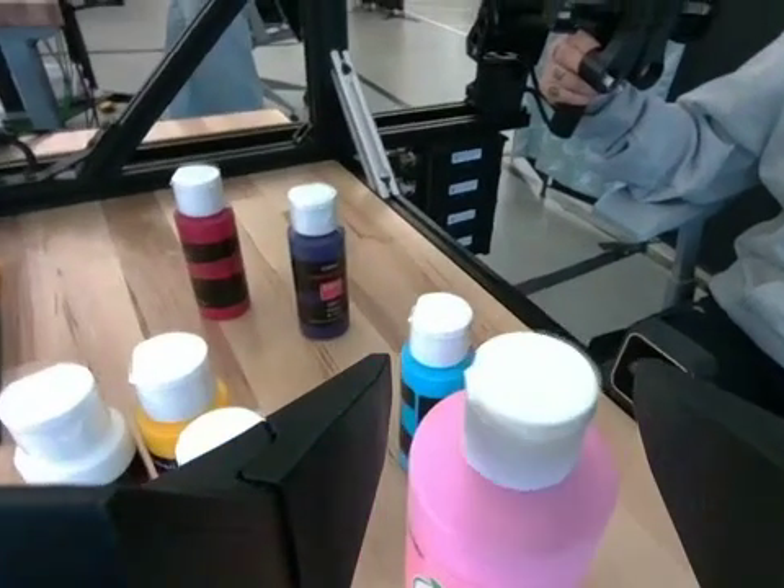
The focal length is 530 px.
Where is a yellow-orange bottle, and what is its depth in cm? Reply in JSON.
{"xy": [182, 392], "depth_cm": 18.8}
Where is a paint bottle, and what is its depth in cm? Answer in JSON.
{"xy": [316, 234], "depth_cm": 30.7}
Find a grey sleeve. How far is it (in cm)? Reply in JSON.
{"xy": [680, 149], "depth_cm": 62.2}
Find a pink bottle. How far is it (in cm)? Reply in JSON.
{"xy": [512, 471], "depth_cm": 10.9}
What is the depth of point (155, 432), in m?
0.195
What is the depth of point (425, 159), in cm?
64.0
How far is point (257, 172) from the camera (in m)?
0.541
